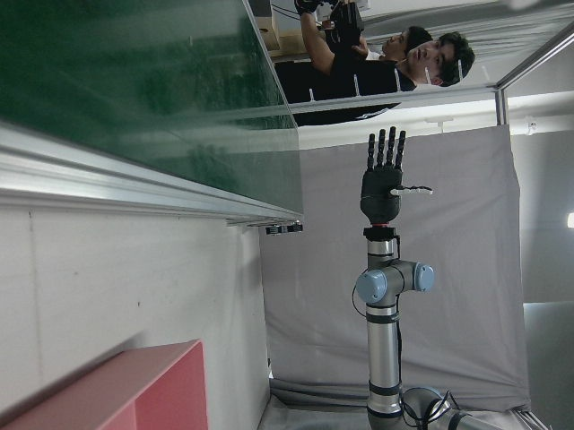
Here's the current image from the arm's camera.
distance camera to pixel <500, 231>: 147 centimeters
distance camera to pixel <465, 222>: 148 centimeters
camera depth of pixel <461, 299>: 146 centimeters
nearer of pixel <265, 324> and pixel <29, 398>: pixel <29, 398>
